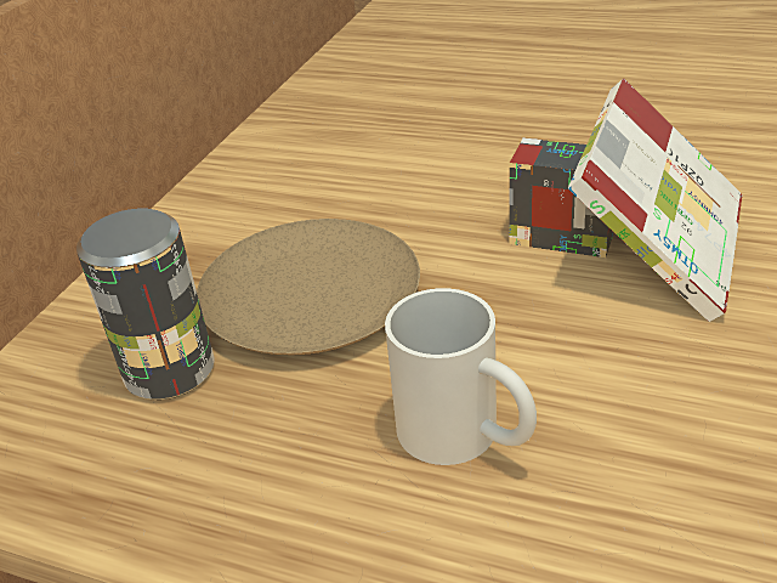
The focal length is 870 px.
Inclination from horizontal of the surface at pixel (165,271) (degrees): 90
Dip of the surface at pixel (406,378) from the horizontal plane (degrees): 90
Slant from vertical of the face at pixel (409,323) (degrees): 0
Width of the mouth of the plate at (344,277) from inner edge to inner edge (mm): 173
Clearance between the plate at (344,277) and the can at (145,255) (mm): 5
